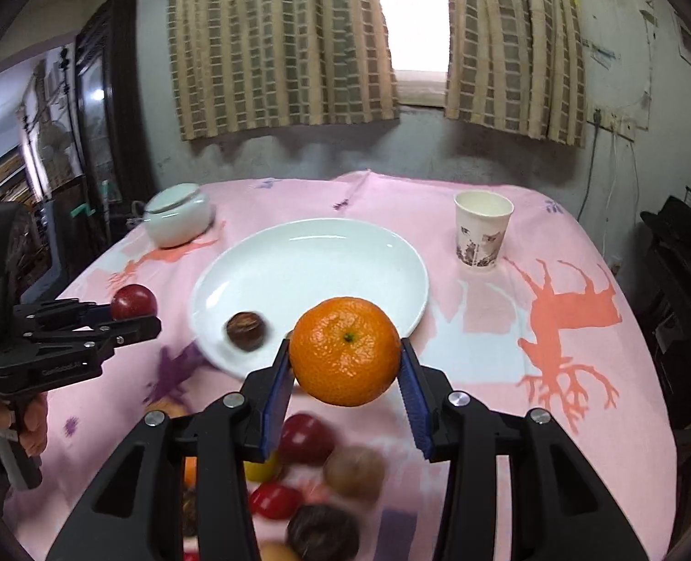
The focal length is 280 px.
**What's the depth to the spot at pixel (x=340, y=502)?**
It's roughly 15 centimeters from the lens.

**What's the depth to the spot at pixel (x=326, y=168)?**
It's roughly 101 centimeters from the lens.

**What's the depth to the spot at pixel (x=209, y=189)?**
It's roughly 63 centimeters from the lens.

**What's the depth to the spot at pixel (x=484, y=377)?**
It's roughly 21 centimeters from the lens.

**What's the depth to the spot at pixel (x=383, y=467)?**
It's roughly 15 centimeters from the lens.

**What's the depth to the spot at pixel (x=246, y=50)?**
It's roughly 74 centimeters from the lens.

